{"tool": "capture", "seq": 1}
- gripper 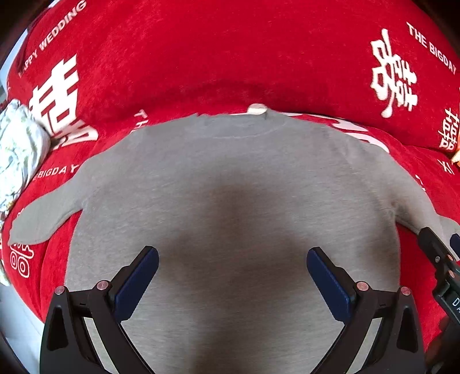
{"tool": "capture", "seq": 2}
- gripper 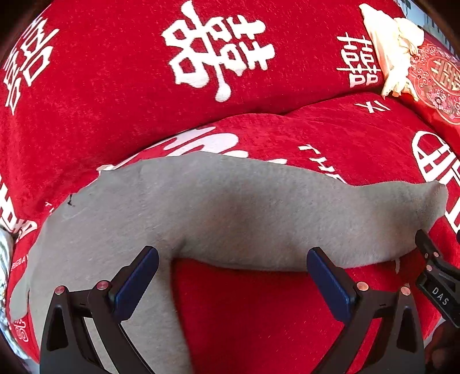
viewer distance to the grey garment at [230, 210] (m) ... 0.179
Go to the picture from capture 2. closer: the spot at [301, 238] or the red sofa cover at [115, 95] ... spot at [301, 238]
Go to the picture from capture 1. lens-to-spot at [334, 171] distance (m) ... 0.202
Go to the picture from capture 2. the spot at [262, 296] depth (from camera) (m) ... 0.129
